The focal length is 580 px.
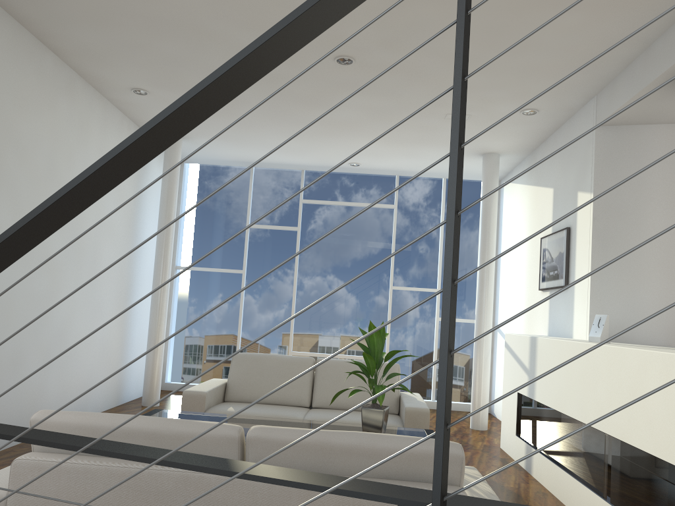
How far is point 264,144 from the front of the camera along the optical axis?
5.35 metres

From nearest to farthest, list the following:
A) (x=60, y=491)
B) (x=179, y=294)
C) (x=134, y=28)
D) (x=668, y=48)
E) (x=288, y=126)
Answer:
(x=60, y=491) < (x=668, y=48) < (x=134, y=28) < (x=288, y=126) < (x=179, y=294)

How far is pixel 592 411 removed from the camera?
108 inches

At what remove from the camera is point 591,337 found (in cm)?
317

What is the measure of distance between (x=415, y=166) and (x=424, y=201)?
544 mm

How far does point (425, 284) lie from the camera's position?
20.1 ft

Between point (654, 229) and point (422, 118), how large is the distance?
1.77 metres

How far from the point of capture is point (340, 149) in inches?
211

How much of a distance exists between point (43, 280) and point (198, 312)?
254cm

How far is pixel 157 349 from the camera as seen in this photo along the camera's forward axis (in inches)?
200

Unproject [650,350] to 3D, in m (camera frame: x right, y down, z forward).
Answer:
(1.21, 0.32, 2.26)

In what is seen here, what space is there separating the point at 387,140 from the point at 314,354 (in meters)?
2.36

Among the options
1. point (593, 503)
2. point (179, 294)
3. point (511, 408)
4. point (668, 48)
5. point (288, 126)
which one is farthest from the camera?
point (179, 294)

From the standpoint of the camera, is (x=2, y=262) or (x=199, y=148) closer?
(x=199, y=148)

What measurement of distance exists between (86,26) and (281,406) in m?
2.67

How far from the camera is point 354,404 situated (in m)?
4.18

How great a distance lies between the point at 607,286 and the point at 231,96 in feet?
11.3

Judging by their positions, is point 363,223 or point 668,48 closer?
point 668,48

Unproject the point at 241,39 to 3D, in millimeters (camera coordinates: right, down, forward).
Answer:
(-539, -1285, 3285)

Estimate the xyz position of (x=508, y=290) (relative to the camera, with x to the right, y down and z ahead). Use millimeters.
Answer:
(1620, 208, 5534)

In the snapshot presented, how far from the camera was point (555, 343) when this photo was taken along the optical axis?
3.30m

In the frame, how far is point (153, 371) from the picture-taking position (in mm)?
5070

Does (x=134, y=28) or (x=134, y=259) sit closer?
(x=134, y=28)
